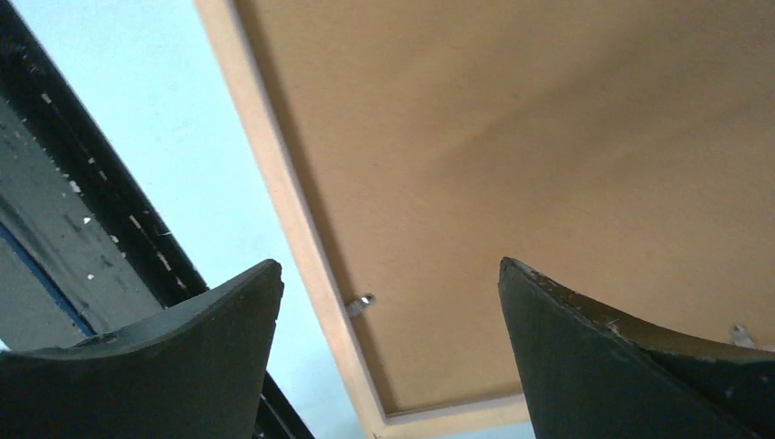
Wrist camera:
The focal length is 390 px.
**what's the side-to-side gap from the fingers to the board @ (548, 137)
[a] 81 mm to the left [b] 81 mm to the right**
[b]

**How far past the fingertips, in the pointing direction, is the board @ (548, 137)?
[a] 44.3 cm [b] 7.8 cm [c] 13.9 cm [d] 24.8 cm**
[b]

